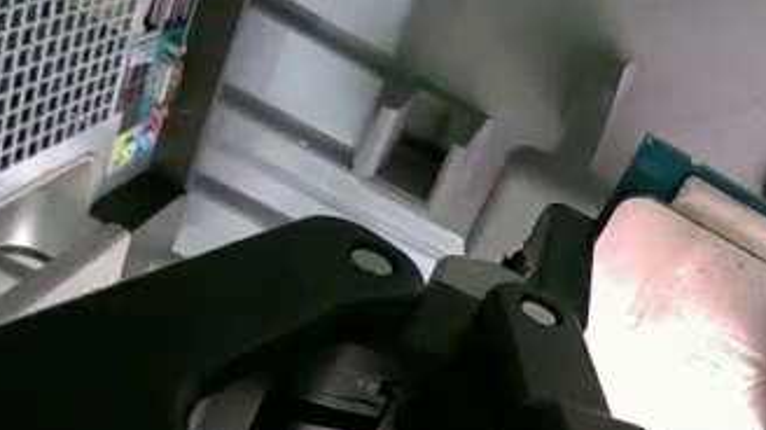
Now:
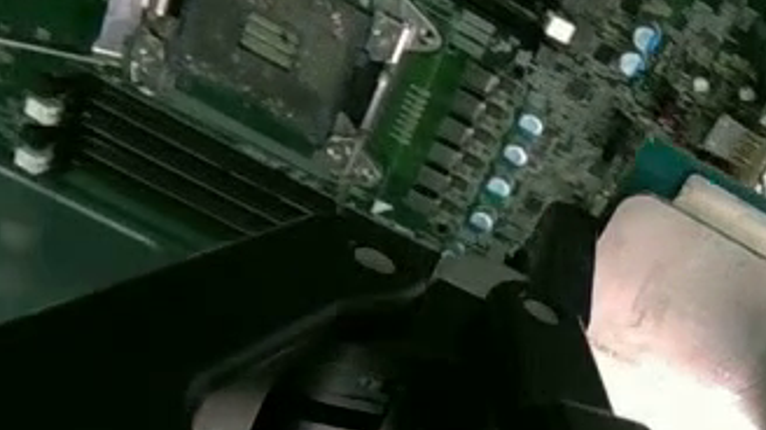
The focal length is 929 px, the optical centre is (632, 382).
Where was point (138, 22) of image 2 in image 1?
out of view
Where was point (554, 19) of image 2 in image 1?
out of view
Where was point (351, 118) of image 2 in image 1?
out of view
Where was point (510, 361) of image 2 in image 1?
on the gripper
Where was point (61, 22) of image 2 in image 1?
out of view
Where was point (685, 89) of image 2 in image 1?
out of view
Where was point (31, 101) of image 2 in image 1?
out of view
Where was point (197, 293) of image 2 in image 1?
on the gripper
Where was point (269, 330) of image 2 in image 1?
on the gripper
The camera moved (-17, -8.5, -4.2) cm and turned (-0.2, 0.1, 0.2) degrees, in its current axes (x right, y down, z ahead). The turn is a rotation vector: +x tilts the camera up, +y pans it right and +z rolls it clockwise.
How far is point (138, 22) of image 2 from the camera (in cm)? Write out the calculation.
Same point in image 1: out of view, so can't triangulate
Estimated depth ≈ 31.1 cm
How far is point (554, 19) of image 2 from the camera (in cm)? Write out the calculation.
Same point in image 1: out of view, so can't triangulate
Estimated depth ≈ 29.3 cm
